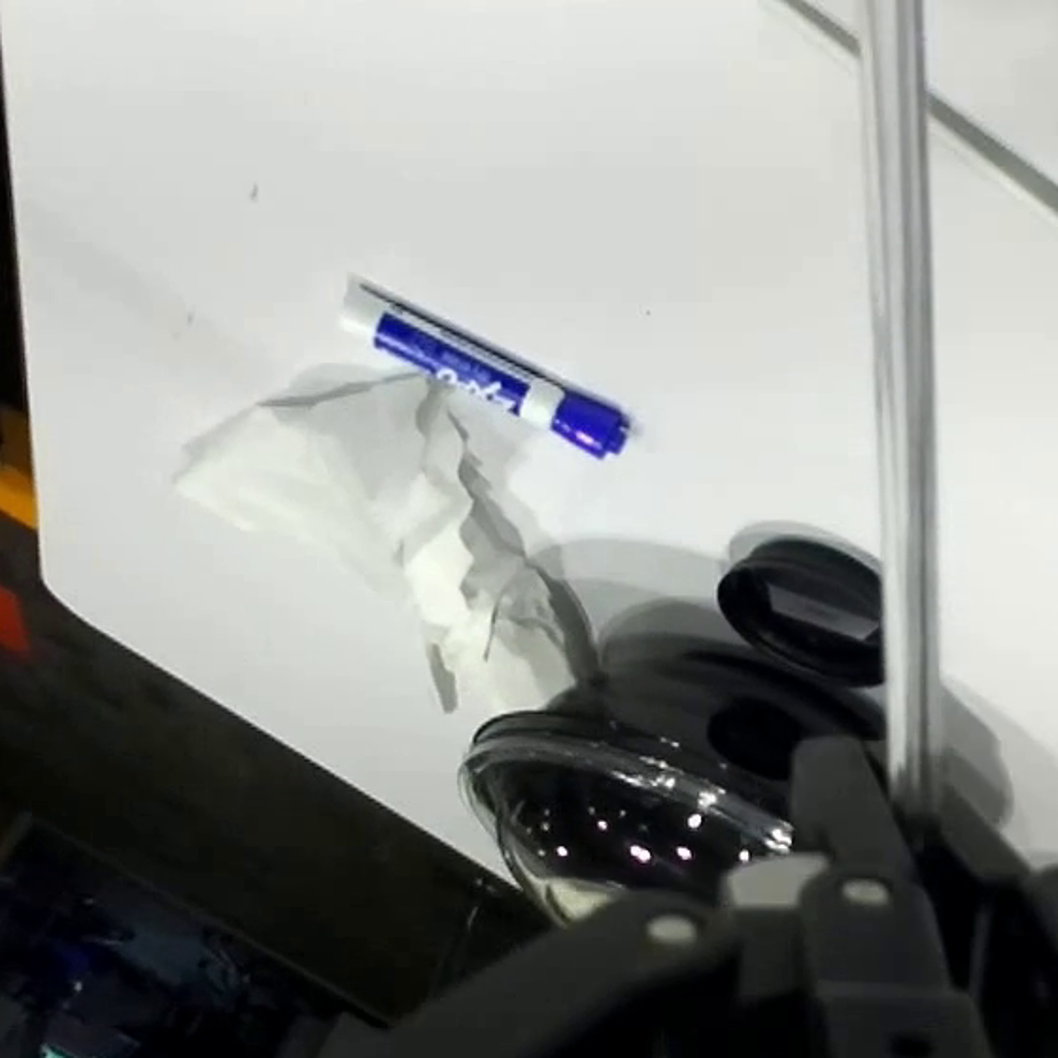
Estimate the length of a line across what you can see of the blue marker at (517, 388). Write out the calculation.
Real span: about 12.2 cm
Edge pixels: (344, 303), (623, 441)
Span in pixels = sqrt((623 - 344)^2 + (441 - 303)^2) = 311 px
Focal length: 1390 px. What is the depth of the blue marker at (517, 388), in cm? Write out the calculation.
Depth = focal length * real span / span in pixels = 1390 * 12.2 / 311 = 54.5 cm
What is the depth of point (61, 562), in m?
0.966
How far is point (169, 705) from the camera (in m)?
2.995
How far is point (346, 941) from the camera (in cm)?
399.6
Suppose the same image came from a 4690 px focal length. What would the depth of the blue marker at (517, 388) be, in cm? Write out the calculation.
Depth = focal length * real span / span in pixels = 4690 * 12.2 / 311 = 184.0 cm
